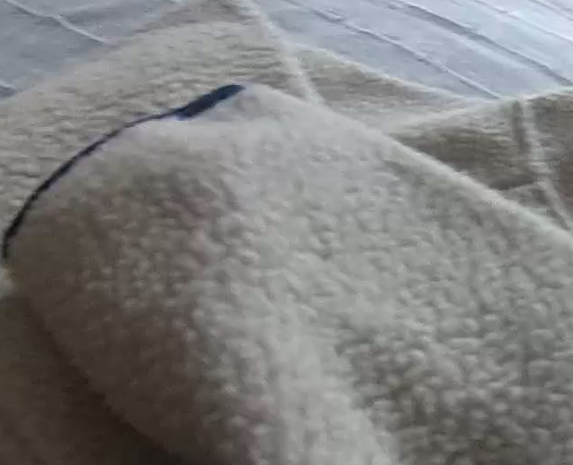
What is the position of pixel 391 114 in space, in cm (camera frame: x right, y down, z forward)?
(5.1, -6.0, 33.0)

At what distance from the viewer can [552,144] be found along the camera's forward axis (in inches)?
12.56

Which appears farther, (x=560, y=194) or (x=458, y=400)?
(x=560, y=194)

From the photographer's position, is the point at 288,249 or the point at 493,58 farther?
the point at 493,58

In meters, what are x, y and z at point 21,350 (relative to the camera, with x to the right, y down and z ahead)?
(-0.076, 0.031, 0.175)

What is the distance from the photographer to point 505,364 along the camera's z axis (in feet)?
0.46

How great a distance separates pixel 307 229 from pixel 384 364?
0.115ft

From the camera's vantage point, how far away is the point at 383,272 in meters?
0.15

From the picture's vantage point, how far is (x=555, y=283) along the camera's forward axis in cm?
15.3

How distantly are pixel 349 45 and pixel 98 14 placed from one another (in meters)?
0.17

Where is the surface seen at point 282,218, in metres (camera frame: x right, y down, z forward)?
(-0.001, -0.003, 0.148)

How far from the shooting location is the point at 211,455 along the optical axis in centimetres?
11.7

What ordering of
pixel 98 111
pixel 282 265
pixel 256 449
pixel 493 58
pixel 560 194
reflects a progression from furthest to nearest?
pixel 493 58, pixel 560 194, pixel 98 111, pixel 282 265, pixel 256 449

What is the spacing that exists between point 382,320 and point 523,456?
43mm

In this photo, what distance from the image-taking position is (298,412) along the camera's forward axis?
4.70 inches

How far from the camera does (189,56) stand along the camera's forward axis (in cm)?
28.0

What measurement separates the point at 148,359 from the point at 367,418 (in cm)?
4.5

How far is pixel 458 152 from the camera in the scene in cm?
31.1

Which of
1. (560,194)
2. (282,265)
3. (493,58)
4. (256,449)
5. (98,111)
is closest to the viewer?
(256,449)

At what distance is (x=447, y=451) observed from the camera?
12.8 centimetres

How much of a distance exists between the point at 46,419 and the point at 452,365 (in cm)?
10.5

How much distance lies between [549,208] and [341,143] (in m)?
0.16
